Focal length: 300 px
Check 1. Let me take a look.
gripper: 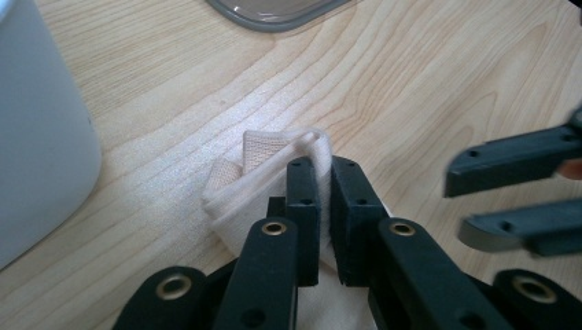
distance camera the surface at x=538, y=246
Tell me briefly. 9.0 centimeters, roughly.
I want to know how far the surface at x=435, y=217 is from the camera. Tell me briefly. About 15.1 centimeters from the camera.
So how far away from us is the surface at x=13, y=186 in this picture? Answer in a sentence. The camera is 7.3 centimeters from the surface at x=13, y=186.
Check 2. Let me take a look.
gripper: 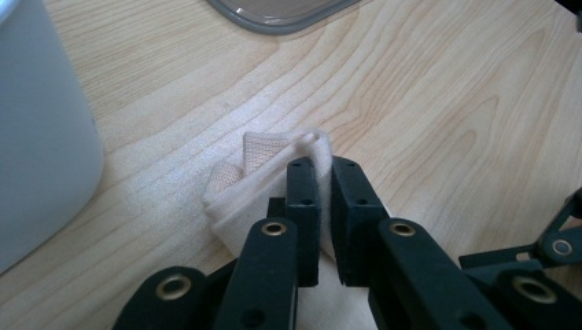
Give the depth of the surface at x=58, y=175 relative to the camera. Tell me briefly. Looks like 8.1 centimeters.
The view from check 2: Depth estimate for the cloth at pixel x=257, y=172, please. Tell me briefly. 10.1 centimeters from the camera.
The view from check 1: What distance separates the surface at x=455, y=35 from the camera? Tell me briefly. Somewhere near 23.4 centimeters.
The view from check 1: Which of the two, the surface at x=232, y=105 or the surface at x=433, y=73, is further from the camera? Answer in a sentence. The farther one is the surface at x=433, y=73.
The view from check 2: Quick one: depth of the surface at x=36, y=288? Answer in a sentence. I'd estimate 9.4 centimeters.
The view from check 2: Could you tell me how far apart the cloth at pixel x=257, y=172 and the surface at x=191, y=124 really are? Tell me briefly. Roughly 5.4 centimeters.
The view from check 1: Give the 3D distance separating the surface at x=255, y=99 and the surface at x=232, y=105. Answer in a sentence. It's about 1.3 centimeters.
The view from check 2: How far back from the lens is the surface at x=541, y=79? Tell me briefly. 24.5 centimeters from the camera.
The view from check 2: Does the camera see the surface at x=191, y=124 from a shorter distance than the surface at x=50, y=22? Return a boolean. false
